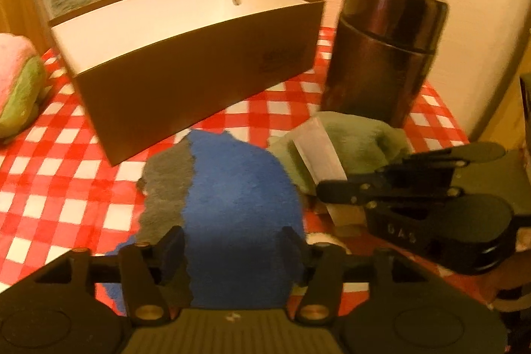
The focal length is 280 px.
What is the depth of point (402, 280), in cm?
7.6
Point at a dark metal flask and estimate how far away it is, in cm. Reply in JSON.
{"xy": [392, 20], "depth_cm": 18.7}
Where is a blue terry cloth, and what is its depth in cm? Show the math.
Pixel: (241, 199)
Edges: (183, 219), (302, 219)
Span in pixels = 302 - 183 = 119 px
True span ≈ 8.5 cm
Depth = focal length * true span / span in pixels = 280 * 8.5 / 119 = 20.0 cm
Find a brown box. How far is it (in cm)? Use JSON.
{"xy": [155, 59], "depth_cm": 23.8}
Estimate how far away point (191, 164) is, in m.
0.233
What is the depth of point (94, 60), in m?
0.415
